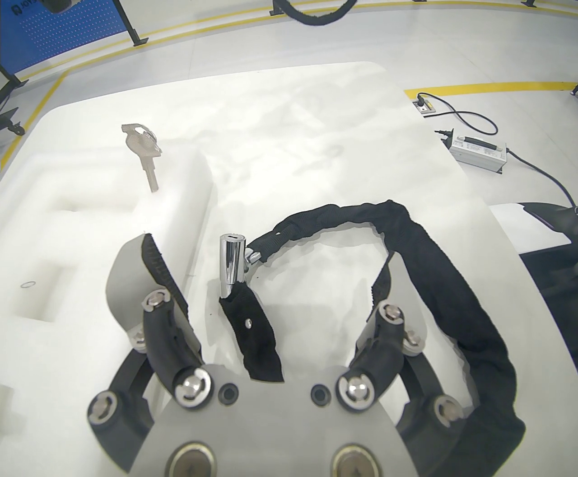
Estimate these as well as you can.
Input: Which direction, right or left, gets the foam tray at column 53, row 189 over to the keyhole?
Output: right
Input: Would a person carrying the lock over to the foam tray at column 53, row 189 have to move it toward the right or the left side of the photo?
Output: left
